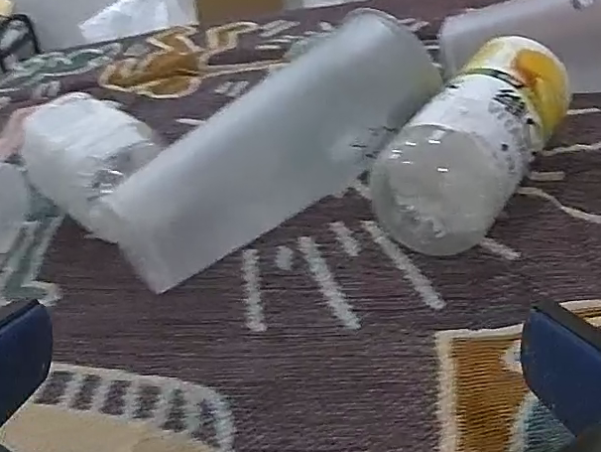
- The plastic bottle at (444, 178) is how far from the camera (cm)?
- 32.8 cm.
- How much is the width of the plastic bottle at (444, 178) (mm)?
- 59 mm.
